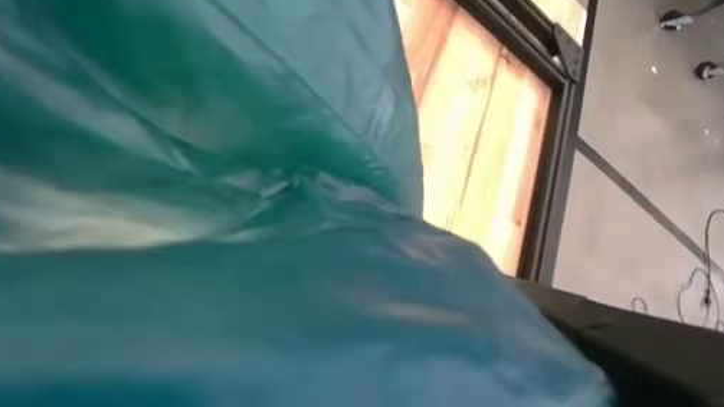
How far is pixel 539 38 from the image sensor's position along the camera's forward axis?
59.2 cm

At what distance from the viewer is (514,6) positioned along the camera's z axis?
572 mm

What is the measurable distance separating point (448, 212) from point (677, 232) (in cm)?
242.4

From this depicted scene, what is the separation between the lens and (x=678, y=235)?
2308 millimetres

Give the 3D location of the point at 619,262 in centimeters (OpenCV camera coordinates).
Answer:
(114.5, 26.2, 196.9)

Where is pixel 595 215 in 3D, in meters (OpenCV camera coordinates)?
(1.013, 0.049, 1.937)

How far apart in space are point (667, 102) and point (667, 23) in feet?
1.820

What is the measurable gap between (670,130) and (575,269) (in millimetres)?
1296

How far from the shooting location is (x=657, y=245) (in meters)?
2.167

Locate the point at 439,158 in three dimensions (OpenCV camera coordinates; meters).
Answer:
(0.081, -0.046, 0.476)

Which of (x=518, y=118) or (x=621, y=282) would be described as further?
(x=621, y=282)

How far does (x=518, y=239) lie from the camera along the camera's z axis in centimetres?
51.4

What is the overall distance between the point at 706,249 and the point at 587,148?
3.670ft

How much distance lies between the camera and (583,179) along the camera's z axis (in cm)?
194.2

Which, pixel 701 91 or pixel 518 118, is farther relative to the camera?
pixel 701 91

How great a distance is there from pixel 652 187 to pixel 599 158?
0.467 meters

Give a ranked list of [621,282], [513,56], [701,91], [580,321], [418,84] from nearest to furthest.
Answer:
[580,321] → [418,84] → [513,56] → [621,282] → [701,91]

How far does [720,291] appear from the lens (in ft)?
7.969

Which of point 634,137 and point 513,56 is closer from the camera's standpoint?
point 513,56

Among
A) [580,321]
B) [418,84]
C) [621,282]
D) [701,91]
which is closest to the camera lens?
[580,321]

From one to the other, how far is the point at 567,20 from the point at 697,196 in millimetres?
2465

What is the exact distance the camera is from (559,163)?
0.557 metres

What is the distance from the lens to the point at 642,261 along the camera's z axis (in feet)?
6.820
